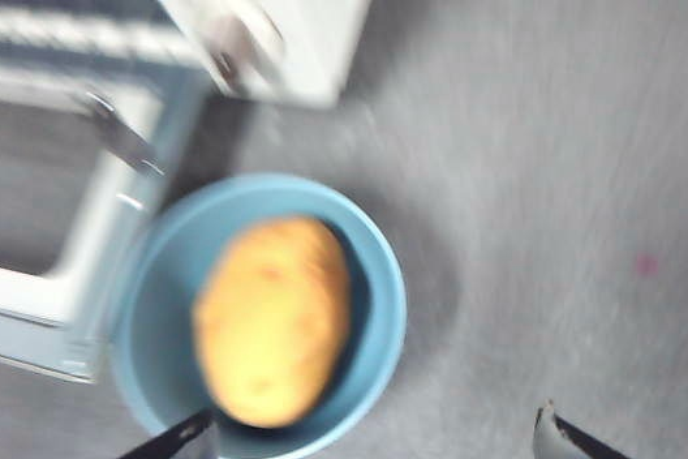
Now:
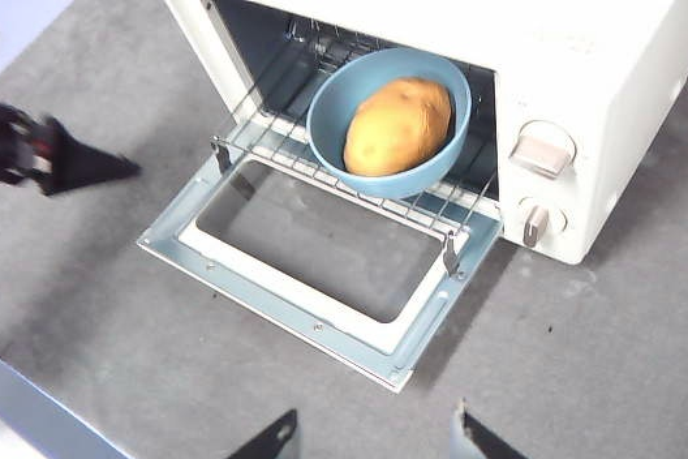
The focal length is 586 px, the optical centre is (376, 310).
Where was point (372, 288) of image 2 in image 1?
[50, 227]
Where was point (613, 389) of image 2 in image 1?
[425, 274]
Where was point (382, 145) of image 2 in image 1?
out of view
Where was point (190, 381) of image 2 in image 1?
out of view
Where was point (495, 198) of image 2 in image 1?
[173, 27]
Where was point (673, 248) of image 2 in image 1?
[461, 42]
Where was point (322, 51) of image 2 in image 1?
out of view
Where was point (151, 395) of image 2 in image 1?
out of view
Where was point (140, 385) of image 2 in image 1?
out of view
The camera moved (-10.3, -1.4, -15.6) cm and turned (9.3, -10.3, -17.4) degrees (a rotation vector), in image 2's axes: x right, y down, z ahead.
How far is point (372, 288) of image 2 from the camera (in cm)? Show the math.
Match in image 1: (50, 227)
Lens distortion: small
Corrected for the turn = (50, 227) rotated by (-9.3, 10.3, 17.4) degrees = (202, 254)
Parallax in x = 202 - 372 = -170 px
Pixels from centre = 202 - 376 = -174 px
Depth = (focal length * move right - pixels from centre * move ahead) / parallax = (586 * (-10.3) - (-174) * (-15.6)) / (-170) = (-6035.8 - 2714.4) / (-170) = -8750.2 / (-170) = 51.5 cm
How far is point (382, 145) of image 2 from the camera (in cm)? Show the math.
Match in image 1: out of view, so can't triangulate
Estimated depth ~ 40.6 cm
